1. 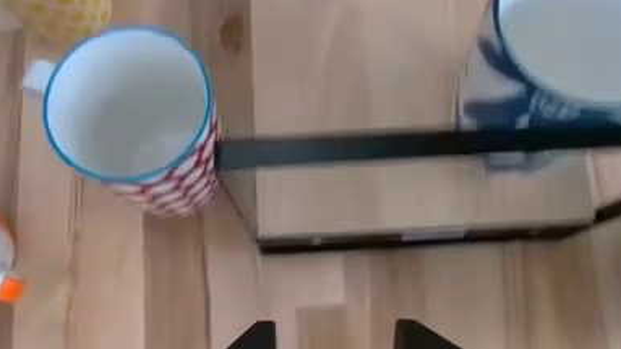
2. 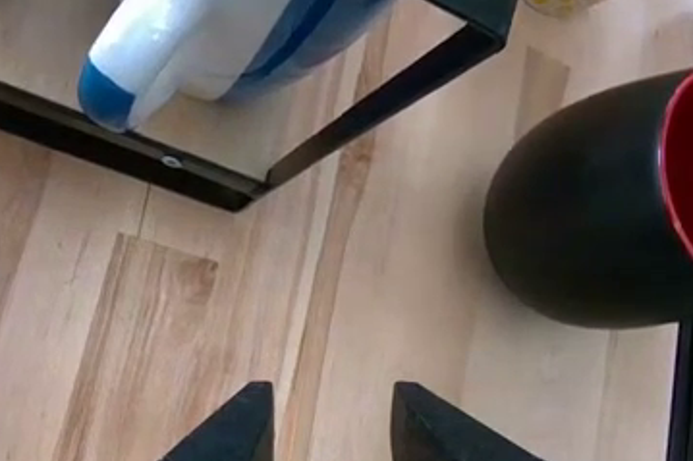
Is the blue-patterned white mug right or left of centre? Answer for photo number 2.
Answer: left
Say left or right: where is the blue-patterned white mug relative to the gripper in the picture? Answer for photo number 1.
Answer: right
